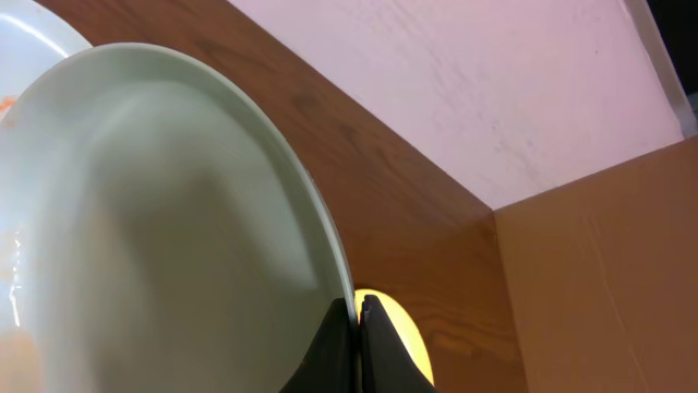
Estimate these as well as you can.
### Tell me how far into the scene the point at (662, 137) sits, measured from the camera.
60.4 cm from the camera.

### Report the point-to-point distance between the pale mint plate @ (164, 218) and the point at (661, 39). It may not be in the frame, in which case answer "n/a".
Somewhere around 63.1 cm.

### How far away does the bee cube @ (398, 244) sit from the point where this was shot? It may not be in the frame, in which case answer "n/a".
n/a

